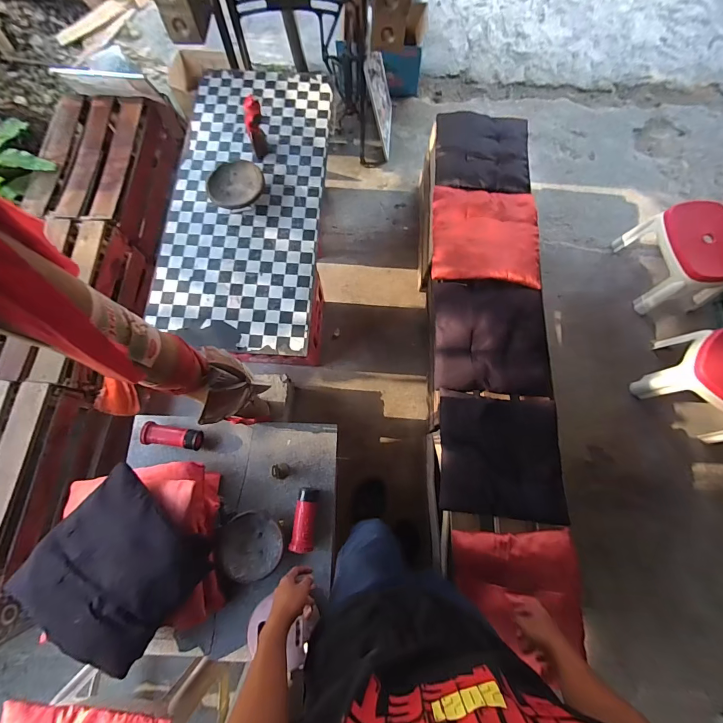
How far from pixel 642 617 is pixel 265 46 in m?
3.260

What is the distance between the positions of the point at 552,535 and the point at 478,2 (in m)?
2.752

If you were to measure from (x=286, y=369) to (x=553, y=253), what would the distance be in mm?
1357

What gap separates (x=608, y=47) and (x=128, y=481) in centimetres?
301.0

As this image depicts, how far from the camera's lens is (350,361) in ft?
5.180

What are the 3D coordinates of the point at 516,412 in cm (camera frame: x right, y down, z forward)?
(47.2, 15.6, 111.5)

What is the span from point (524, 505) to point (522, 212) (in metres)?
0.968

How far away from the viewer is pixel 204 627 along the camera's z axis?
92.0 cm

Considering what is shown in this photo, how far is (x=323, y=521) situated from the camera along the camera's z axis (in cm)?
99.9

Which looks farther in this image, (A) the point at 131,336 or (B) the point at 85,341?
(A) the point at 131,336

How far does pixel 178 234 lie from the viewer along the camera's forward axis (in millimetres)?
1081

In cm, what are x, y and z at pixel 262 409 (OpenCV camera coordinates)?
(-34.4, 16.8, 127.1)

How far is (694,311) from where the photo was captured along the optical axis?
5.702 feet

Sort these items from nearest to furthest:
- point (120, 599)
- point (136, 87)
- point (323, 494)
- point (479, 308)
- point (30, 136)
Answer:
1. point (120, 599)
2. point (323, 494)
3. point (479, 308)
4. point (136, 87)
5. point (30, 136)

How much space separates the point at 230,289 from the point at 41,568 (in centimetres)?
77.0

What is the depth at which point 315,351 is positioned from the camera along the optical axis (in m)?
1.454

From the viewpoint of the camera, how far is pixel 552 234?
1.734 metres

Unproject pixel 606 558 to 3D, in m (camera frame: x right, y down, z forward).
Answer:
(1.007, 0.810, 1.503)

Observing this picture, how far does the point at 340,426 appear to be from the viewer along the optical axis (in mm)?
1492

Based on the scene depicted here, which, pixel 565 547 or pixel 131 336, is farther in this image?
pixel 565 547

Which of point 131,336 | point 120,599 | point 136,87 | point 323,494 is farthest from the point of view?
point 136,87

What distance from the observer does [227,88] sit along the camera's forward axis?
124.0cm

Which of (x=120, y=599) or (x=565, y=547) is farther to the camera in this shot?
(x=565, y=547)
